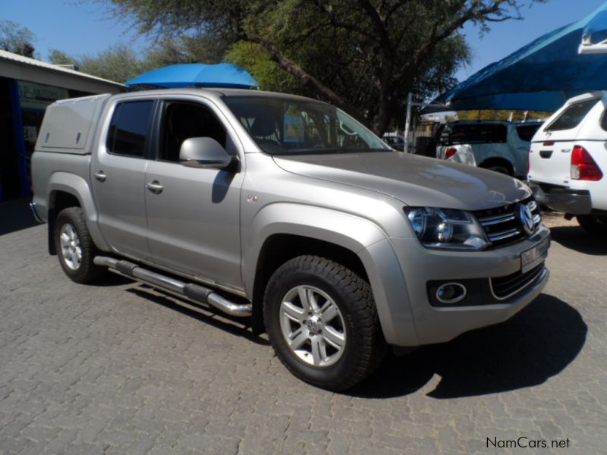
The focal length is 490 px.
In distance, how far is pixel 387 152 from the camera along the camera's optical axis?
4.09 meters

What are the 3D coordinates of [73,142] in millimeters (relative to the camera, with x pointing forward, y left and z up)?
(4785, 2259, 833)

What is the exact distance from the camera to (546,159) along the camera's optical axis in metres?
6.34

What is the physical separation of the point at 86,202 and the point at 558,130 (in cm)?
582

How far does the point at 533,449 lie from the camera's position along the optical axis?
2475 mm

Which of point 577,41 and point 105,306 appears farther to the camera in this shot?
point 577,41

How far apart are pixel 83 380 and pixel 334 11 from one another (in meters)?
8.62

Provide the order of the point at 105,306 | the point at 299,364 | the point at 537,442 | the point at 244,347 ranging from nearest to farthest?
the point at 537,442 → the point at 299,364 → the point at 244,347 → the point at 105,306

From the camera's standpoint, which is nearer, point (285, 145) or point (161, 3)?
point (285, 145)

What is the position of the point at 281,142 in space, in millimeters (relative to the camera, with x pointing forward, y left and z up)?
(3562, 158, 625)

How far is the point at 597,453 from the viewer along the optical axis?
95.5 inches

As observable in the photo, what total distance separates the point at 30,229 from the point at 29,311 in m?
4.41

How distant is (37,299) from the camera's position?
15.4ft

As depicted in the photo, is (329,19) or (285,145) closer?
(285,145)

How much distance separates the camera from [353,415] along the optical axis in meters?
2.78

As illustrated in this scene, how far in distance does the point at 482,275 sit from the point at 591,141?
4.07 meters

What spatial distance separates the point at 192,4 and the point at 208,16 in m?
0.52

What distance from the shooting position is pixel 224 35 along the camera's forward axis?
10789 millimetres

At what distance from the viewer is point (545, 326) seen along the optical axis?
3912 millimetres

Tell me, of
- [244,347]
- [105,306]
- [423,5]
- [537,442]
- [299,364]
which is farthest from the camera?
[423,5]

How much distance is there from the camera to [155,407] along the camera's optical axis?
286cm

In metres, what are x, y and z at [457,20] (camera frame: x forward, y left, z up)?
(9.07, -2.88, 3.86)

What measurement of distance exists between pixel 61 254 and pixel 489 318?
14.3 feet
